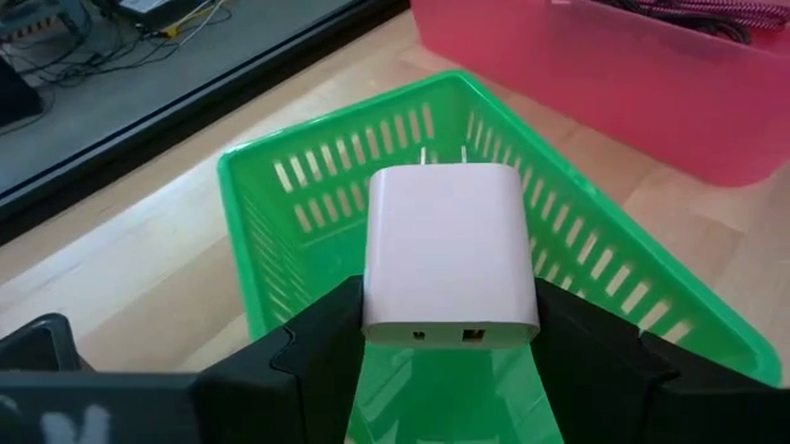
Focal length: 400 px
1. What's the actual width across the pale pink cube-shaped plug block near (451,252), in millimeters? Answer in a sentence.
To grasp the pale pink cube-shaped plug block near (451,252), the gripper must open about 40 millimeters.
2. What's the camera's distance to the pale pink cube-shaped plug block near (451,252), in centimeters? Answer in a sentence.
Looking through the camera, the pale pink cube-shaped plug block near (451,252) is about 9.5 centimeters away.
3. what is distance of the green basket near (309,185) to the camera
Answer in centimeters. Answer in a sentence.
In this image, the depth of the green basket near (309,185) is roughly 17.8 centimeters.
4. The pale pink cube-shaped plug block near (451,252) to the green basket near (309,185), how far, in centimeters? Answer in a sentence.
Measured in 3D, the distance from the pale pink cube-shaped plug block near (451,252) to the green basket near (309,185) is 10.1 centimeters.
